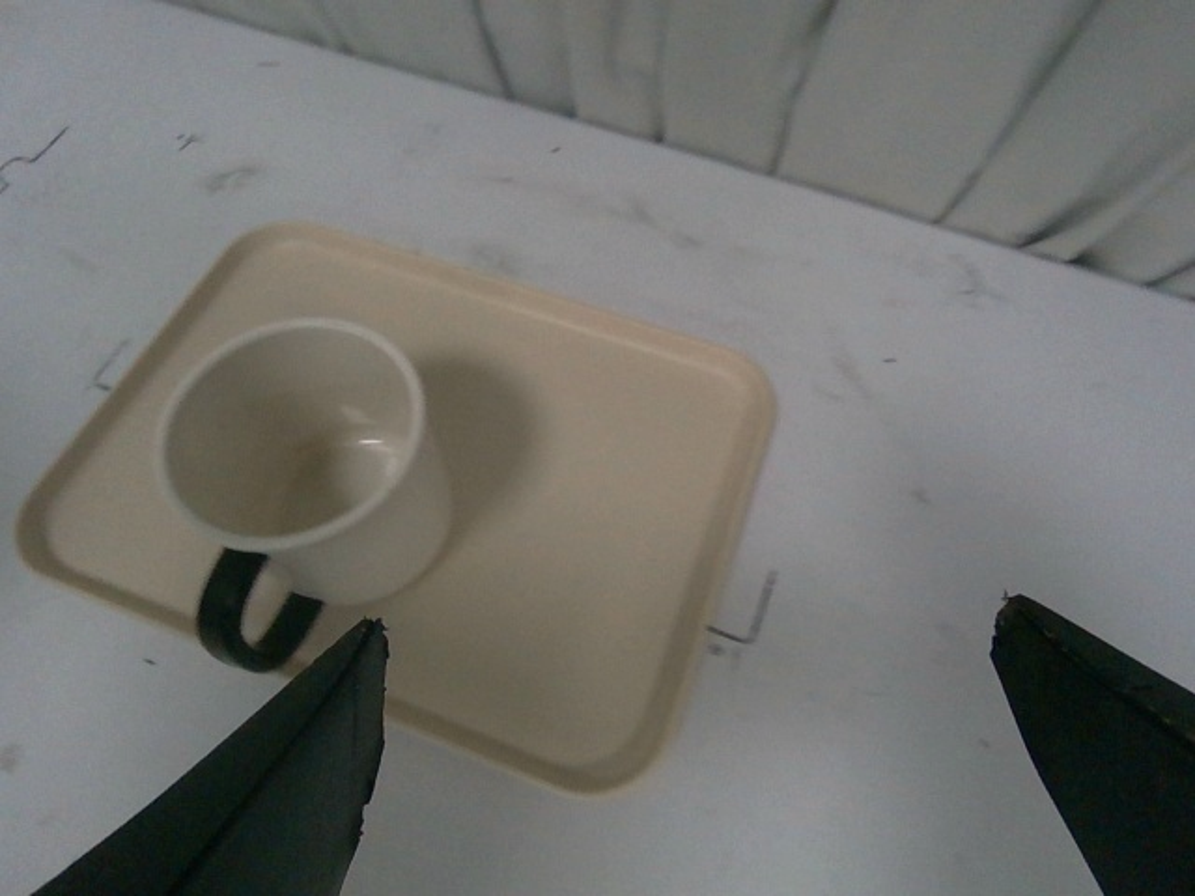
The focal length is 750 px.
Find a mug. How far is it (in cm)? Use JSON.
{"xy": [295, 452], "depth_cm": 33.8}
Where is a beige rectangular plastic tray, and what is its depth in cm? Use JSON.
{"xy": [604, 437], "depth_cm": 36.0}
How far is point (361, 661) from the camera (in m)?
0.090
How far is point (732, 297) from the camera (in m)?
0.402
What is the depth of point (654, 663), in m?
0.311
